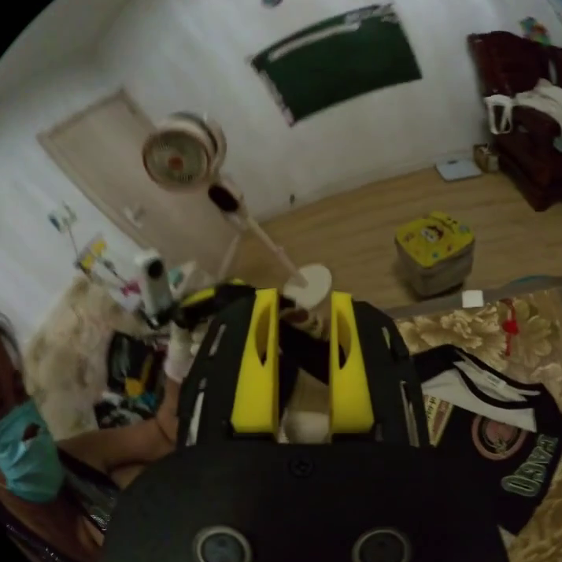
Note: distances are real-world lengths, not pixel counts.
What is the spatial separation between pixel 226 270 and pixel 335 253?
1341 mm

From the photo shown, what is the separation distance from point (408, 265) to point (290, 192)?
172.0 cm

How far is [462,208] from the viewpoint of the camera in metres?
1.213

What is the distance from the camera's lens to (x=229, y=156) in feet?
6.868

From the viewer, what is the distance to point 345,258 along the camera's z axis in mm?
1568

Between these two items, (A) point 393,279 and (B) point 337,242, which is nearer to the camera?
(A) point 393,279

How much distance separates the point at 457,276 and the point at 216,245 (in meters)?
2.326

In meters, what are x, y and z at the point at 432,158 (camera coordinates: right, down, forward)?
(1.405, -1.222, 1.613)

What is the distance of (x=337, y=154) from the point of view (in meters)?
1.886

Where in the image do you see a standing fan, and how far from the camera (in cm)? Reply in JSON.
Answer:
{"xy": [185, 150], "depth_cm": 78.2}

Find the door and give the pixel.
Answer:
(119, 176)

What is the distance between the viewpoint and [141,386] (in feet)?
2.696

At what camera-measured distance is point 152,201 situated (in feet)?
6.200

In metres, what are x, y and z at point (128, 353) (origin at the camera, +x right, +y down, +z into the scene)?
(-0.803, 0.350, 0.965)

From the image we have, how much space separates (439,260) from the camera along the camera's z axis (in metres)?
0.778

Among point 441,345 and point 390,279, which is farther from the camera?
point 390,279

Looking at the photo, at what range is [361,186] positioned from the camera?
2043mm

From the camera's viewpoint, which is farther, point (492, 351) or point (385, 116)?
point (385, 116)

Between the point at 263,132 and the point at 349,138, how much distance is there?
0.805 meters
